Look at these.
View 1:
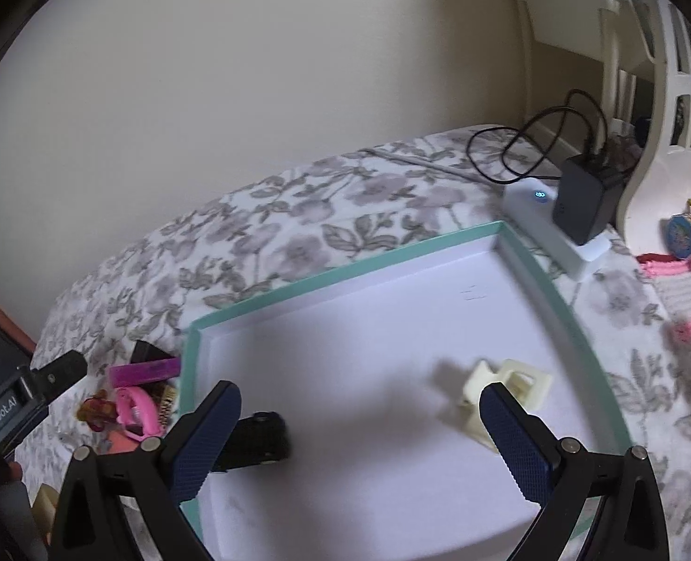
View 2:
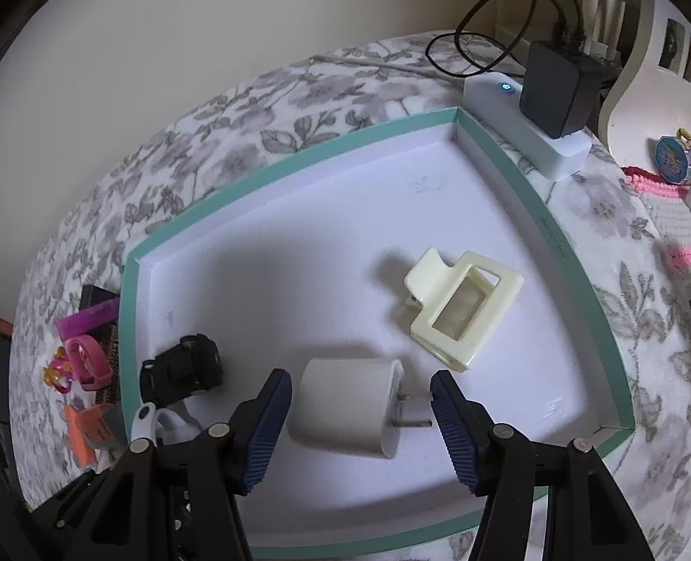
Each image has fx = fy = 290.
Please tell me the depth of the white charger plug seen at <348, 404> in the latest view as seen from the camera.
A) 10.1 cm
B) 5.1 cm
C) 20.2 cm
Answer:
A)
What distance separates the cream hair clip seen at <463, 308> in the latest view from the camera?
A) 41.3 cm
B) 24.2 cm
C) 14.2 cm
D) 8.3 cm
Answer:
C)
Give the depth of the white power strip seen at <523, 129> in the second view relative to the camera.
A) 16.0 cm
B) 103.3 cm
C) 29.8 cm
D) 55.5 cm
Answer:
A)
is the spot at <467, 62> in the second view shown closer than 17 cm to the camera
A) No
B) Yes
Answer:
A)
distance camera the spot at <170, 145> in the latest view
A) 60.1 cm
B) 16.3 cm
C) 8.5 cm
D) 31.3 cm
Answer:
D)
